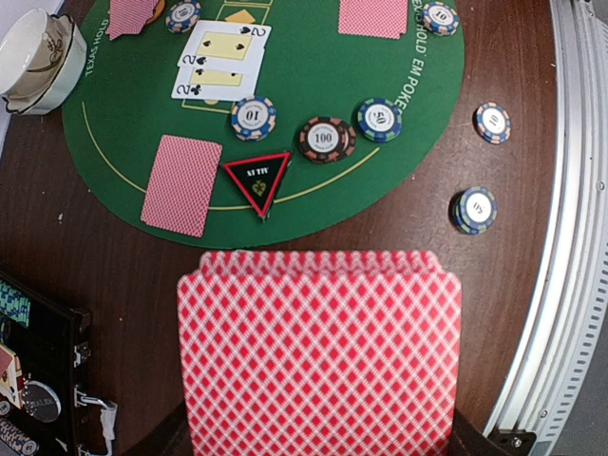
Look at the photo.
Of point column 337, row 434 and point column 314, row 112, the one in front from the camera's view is point column 337, row 434.
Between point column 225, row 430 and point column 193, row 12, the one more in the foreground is point column 225, row 430.
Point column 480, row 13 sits 0.28 m from the camera.
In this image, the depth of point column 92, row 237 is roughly 0.29 m.
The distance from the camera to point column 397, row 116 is 0.27 m.
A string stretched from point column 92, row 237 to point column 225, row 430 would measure 0.32 m.
